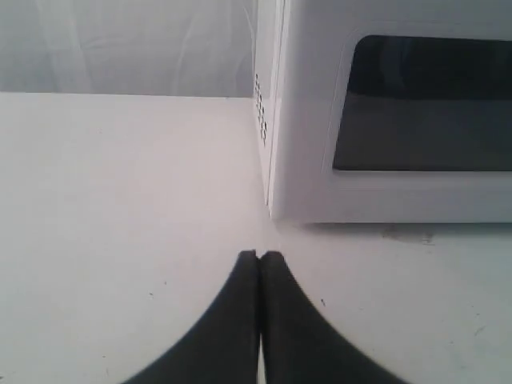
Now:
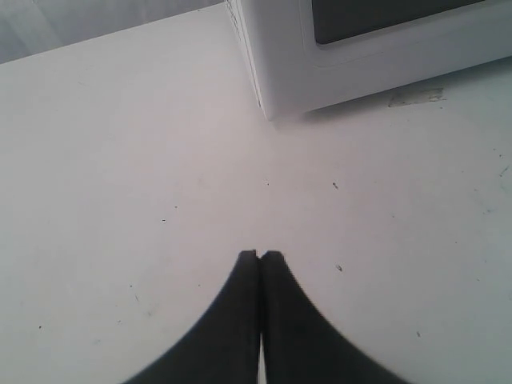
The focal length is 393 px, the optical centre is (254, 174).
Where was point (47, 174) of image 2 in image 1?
[46, 214]
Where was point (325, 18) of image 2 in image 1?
[346, 149]
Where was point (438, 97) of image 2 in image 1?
[428, 241]
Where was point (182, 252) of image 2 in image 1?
[160, 331]
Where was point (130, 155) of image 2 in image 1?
[132, 217]
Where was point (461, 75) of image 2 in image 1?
[451, 226]
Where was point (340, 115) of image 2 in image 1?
[337, 233]
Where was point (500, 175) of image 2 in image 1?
[475, 334]
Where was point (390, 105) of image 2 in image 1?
[384, 236]
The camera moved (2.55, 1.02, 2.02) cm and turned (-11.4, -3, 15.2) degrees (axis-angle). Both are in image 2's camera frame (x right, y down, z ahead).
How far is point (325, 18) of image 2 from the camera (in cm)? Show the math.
Same point in image 1: (346, 149)
Lens distortion: small
Corrected for the turn = (346, 149) rotated by (11.4, 3, -15.2) degrees = (351, 41)
Parallax in x = 351 - 325 = 26 px
Pixels from centre = 351 - 254 = 97 px
Depth = (focal length * move right - pixels from centre * move ahead) / parallax = (393 * 2.55 - 97 * 2.02) / 26 = (1002.15 - 195.94) / 26 = 806.21 / 26 = 31.0 cm
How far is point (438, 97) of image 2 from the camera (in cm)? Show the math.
Same point in image 1: (428, 241)
Lens distortion: small
Corrected for the turn = (428, 241) rotated by (11.4, 3, -15.2) degrees = (454, 112)
Parallax in x = 454 - 438 = 16 px
Pixels from centre = 454 - 254 = 200 px
Depth = (focal length * move right - pixels from centre * move ahead) / parallax = (393 * 2.55 - 200 * 2.02) / 16 = (1002.15 - 404) / 16 = 598.15 / 16 = 37.4 cm
